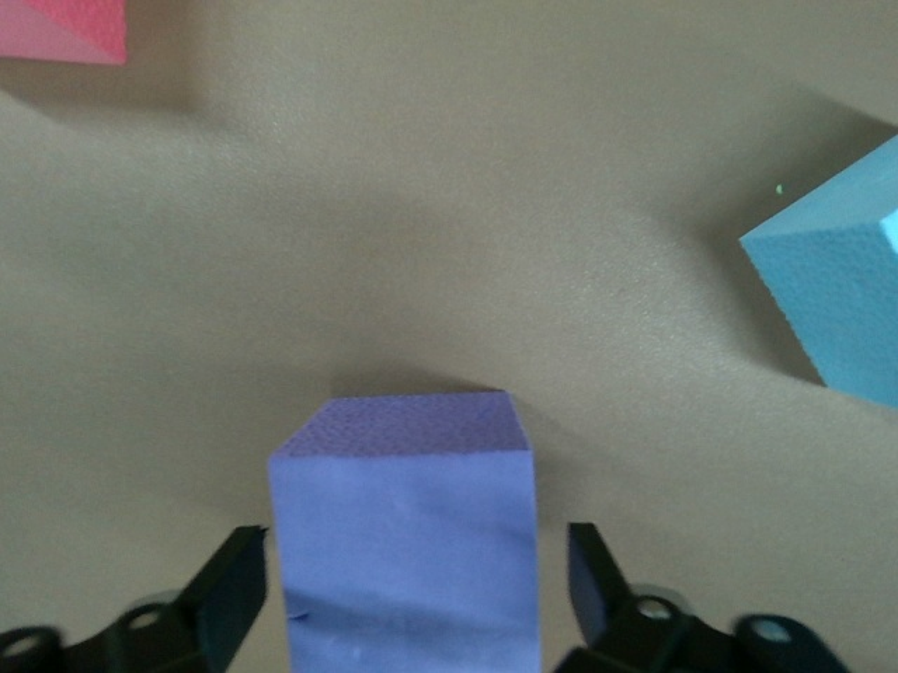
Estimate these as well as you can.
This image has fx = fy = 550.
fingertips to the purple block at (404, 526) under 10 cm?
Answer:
yes
